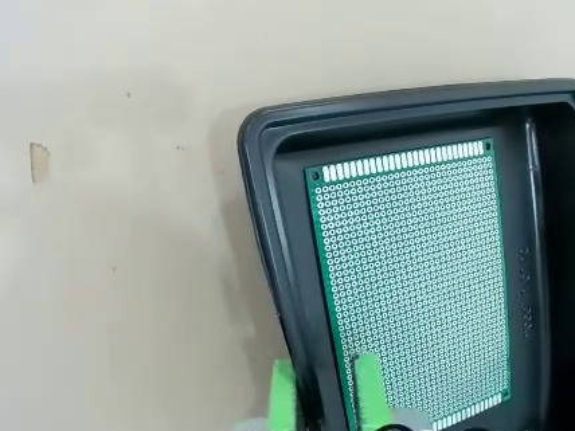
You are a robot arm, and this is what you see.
Seen from the camera, the spot at pixel (108, 357) lies at a depth of 14.9 cm.
Straight-line distance, the spot at pixel (0, 65) to the spot at pixel (108, 357): 10.2 cm.
The estimated distance from the spot at pixel (376, 206) to the spot at pixel (333, 57) is 5.4 cm.
